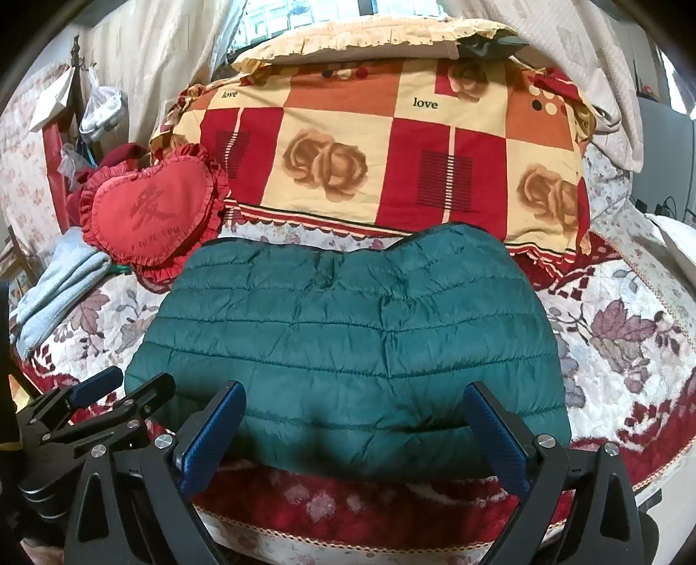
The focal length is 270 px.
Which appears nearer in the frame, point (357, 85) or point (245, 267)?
point (245, 267)

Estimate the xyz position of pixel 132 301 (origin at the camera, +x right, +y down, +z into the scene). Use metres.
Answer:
(-0.509, -0.016, 0.478)

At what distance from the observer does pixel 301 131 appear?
52.1cm

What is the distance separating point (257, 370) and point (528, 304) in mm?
249

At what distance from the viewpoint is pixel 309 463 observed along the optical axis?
0.174 m

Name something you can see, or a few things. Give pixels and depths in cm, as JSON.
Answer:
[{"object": "checked rose-print pillow", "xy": [391, 156], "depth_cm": 50.9}]

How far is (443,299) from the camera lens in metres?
0.238

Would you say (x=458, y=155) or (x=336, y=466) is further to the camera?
(x=458, y=155)

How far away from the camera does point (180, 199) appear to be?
53.4 cm

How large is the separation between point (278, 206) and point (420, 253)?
0.403 metres

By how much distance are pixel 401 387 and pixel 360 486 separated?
10.3 centimetres

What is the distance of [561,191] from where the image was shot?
1.390 feet

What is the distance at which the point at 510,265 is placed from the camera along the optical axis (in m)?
0.251

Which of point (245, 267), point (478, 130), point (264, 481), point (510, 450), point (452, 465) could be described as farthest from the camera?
point (478, 130)

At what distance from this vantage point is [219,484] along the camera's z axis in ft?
0.686

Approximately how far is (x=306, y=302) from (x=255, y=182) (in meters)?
0.469

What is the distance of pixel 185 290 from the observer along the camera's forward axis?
293 mm

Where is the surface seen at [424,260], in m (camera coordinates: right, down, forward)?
(0.081, -0.052, 0.282)
